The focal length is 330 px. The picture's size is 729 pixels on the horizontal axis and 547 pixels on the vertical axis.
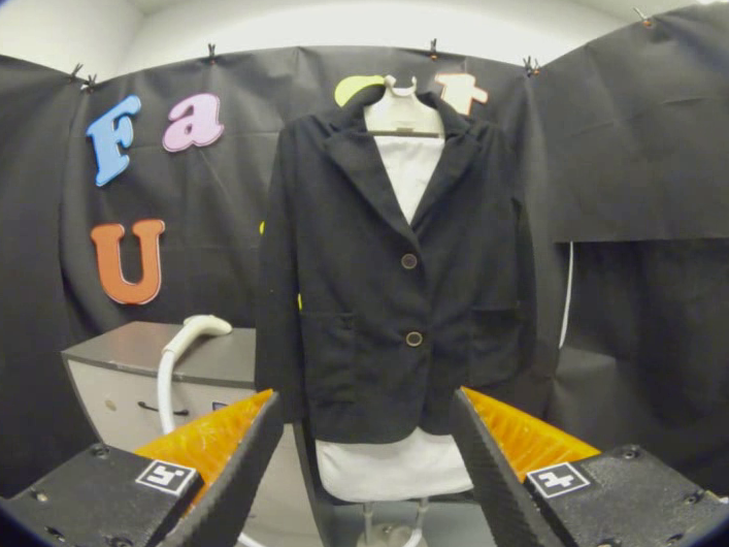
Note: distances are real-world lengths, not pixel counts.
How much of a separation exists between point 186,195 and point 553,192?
1.185 metres

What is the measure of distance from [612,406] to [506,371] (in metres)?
0.652

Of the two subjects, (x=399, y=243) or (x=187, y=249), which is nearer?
(x=399, y=243)

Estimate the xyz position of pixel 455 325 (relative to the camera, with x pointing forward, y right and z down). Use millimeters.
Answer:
(472, 133, 88)

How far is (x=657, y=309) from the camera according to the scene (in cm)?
60.1

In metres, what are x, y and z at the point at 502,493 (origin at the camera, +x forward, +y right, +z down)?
(0.071, 0.040, 0.076)

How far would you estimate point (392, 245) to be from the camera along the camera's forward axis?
479mm

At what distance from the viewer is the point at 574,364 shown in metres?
0.919

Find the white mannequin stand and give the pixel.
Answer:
[389,544]

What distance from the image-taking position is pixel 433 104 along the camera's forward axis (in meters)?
0.525

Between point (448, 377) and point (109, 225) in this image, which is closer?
point (448, 377)

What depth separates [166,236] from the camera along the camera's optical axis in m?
0.878

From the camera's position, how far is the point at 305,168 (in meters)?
0.485

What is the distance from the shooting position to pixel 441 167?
0.480 metres

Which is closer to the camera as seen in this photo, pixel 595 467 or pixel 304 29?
pixel 595 467

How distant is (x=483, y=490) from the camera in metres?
0.086

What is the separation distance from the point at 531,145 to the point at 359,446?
1198 millimetres

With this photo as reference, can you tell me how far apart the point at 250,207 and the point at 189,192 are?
0.208 metres
